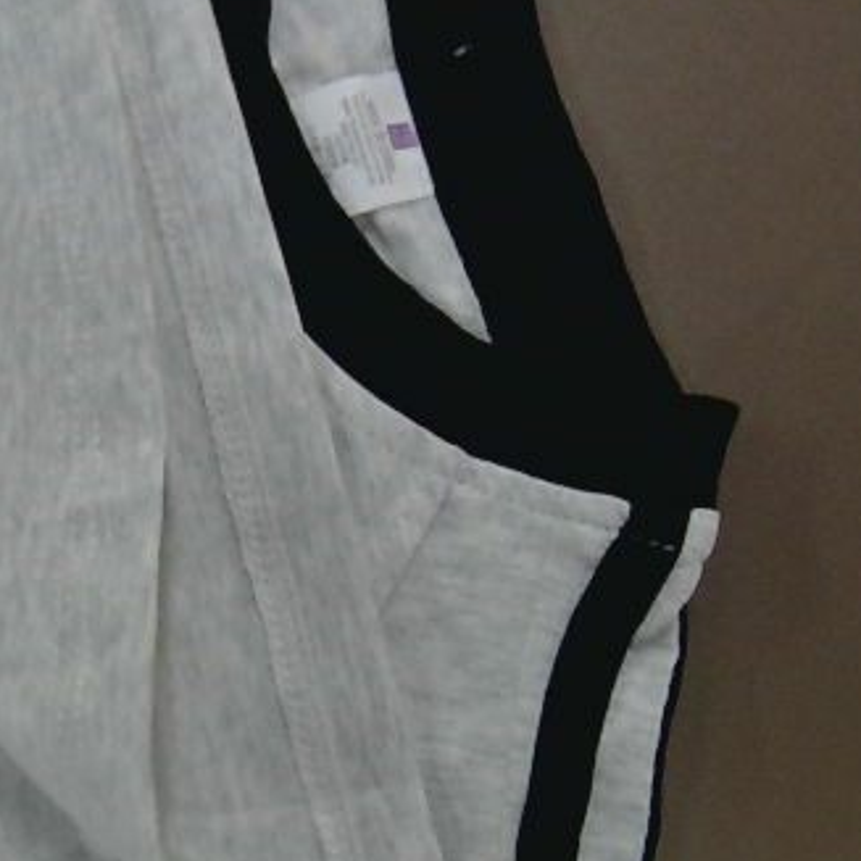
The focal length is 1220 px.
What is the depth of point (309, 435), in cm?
23.1
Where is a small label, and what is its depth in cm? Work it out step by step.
Location: (354, 119)
Opposite edges: (342, 79), (382, 207)
Span in the image = sqrt((382 - 342)^2 + (207 - 79)^2) = 134 px
Actual span: about 2.6 cm
Depth = focal length * actual span / span in the image = 1220 * 2.6 / 134 = 23.7 cm
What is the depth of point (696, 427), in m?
0.228
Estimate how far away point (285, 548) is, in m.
0.230
